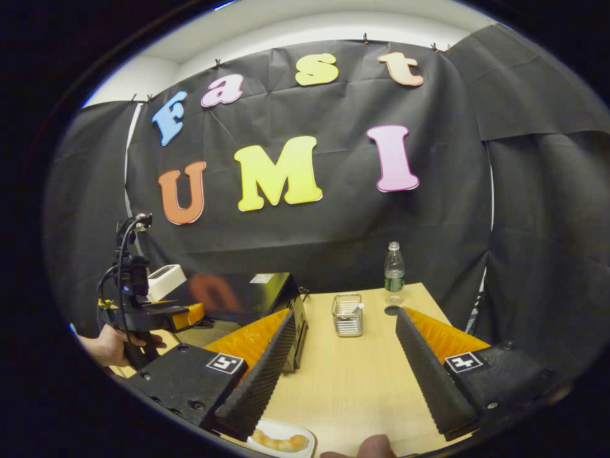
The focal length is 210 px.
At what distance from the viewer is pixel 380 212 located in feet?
2.409

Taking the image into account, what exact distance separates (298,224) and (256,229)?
0.183 m

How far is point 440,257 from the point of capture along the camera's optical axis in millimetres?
721

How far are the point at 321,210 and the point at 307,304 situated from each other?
1.287 ft

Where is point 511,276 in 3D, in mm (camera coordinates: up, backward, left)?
(-223, -484, -830)

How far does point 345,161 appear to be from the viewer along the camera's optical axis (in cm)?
73.3

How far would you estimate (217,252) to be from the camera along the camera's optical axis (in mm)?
868

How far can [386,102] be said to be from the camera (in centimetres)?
65.4

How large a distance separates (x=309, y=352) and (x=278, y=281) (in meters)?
0.213

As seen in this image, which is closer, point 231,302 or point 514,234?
point 231,302

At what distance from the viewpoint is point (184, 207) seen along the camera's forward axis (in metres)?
0.845

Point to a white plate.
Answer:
(283,429)

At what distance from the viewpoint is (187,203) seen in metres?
0.840

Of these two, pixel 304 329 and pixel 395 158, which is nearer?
pixel 304 329

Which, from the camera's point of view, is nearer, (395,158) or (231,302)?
(231,302)

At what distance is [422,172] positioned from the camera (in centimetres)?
67.6

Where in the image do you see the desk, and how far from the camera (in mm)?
(349, 369), 326 mm

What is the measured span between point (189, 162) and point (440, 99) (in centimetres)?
119.4

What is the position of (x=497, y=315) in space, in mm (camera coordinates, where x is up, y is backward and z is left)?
(-468, -533, -864)
